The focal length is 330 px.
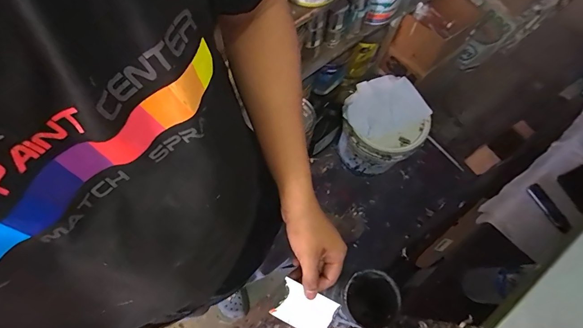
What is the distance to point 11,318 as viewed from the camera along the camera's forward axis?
0.208 metres

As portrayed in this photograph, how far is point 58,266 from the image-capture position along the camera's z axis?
0.220 meters

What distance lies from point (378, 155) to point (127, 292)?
99.2 centimetres

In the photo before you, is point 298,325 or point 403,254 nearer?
point 298,325

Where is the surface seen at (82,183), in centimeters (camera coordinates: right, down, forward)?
(-13.5, 1.3, 21.2)

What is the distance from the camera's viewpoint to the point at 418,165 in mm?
1457

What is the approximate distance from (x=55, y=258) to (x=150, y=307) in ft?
0.388

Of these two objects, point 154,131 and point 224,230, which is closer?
point 154,131

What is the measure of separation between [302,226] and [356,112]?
827 millimetres

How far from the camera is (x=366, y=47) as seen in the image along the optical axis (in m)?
1.225

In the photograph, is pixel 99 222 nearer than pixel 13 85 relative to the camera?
No

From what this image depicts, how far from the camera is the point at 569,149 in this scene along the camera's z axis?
749 millimetres

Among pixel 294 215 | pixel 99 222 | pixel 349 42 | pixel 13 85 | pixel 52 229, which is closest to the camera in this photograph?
pixel 13 85

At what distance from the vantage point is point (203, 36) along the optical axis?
0.213 meters

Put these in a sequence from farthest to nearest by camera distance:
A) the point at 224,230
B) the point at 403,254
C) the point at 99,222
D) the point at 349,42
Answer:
the point at 403,254, the point at 349,42, the point at 224,230, the point at 99,222

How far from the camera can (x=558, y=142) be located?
0.770 meters

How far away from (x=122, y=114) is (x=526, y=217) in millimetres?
768

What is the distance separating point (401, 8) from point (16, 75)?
1269 millimetres

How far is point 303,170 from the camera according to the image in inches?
15.96

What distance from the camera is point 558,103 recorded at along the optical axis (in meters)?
1.420

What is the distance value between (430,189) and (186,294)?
4.175 feet

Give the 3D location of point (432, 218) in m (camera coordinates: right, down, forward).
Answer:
(0.571, 0.223, 1.363)

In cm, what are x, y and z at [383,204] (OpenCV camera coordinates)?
(36.1, 16.1, 131.7)
